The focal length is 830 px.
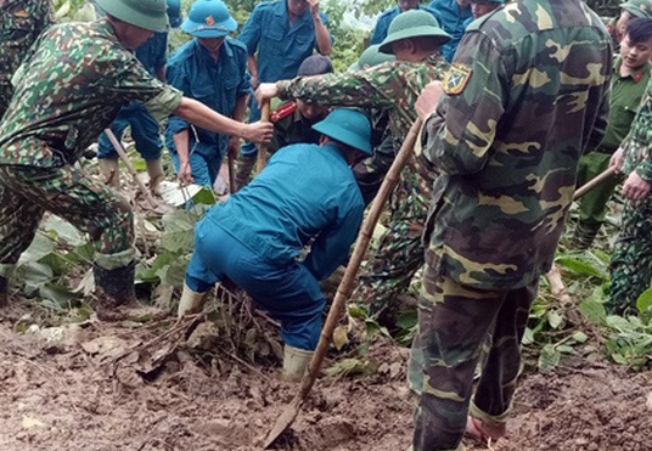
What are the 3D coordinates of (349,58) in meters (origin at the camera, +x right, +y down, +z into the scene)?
(0.34, -2.37, 11.76)

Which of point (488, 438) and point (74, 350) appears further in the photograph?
point (74, 350)

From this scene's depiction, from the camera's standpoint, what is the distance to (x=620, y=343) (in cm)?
416

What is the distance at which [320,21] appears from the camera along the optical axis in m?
7.35

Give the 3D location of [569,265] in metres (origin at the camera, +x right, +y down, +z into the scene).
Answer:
(1.51, 0.25, 5.06)

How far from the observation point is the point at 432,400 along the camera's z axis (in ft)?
9.07

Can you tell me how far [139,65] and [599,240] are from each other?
12.4 ft

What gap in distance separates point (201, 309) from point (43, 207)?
3.11ft

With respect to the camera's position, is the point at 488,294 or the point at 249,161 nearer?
the point at 488,294

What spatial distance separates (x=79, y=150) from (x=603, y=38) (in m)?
2.70

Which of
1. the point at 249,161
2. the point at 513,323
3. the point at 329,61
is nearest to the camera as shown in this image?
the point at 513,323

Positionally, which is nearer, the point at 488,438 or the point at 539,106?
the point at 539,106

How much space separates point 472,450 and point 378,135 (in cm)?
190

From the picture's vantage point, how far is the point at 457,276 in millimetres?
2611

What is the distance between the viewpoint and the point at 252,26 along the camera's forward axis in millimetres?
7542

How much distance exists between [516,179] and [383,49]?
83.4 inches

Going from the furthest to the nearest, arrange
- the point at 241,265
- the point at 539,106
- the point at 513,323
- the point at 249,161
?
the point at 249,161, the point at 241,265, the point at 513,323, the point at 539,106

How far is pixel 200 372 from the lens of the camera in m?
3.87

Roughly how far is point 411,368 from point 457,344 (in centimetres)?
25

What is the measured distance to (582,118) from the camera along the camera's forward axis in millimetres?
2552

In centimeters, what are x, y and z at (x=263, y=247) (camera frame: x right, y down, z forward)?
(-27, 9, 355)

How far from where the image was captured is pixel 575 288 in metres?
4.92

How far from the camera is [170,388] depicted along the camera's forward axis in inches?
148
